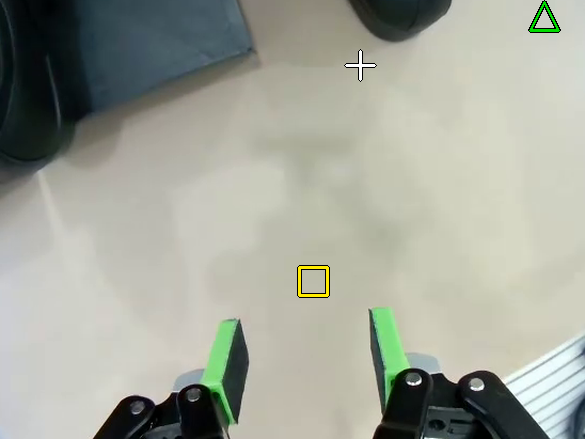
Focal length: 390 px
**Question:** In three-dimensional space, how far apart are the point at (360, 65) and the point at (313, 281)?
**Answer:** 183 mm

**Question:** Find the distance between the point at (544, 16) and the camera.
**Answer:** 291 mm

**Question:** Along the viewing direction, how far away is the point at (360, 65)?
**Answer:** 299 mm

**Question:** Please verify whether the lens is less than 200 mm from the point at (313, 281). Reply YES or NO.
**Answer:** NO

